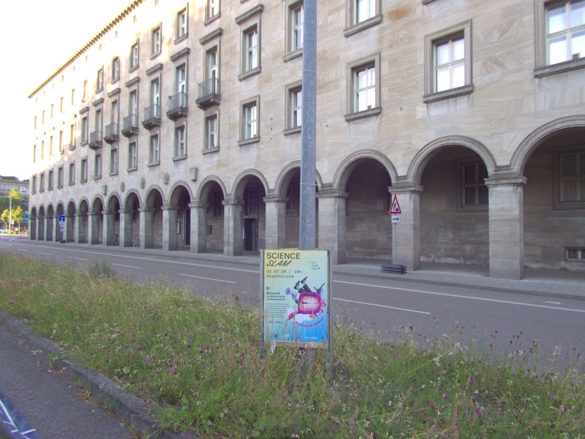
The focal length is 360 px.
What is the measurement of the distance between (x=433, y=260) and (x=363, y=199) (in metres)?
4.78

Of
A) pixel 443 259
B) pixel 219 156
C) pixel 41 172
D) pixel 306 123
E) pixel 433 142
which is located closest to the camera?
pixel 306 123

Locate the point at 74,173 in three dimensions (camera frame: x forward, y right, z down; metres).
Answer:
(39.44, -23.79, -4.84)

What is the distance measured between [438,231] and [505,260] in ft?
16.2

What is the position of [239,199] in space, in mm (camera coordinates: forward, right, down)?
(21988, -3201, -1164)

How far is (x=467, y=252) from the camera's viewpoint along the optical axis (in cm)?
1630

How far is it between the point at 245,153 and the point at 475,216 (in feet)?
40.6

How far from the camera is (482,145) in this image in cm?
1287

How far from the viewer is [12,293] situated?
6.23 metres

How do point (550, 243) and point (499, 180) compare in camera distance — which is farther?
point (550, 243)

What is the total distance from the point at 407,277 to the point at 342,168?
19.4 ft

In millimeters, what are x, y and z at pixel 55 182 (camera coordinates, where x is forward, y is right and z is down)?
(43655, -28655, -4298)

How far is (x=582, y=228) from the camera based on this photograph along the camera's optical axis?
13745 mm

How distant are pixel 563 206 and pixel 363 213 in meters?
8.66

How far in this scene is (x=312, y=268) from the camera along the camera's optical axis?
52.1 ft

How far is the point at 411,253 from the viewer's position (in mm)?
14444

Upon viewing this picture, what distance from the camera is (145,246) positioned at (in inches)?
1138

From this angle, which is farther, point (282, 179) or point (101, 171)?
point (101, 171)

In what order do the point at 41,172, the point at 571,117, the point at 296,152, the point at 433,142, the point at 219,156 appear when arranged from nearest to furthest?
1. the point at 571,117
2. the point at 433,142
3. the point at 296,152
4. the point at 219,156
5. the point at 41,172

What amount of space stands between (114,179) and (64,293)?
1110 inches

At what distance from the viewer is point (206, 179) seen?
23513 millimetres

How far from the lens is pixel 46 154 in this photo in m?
46.4
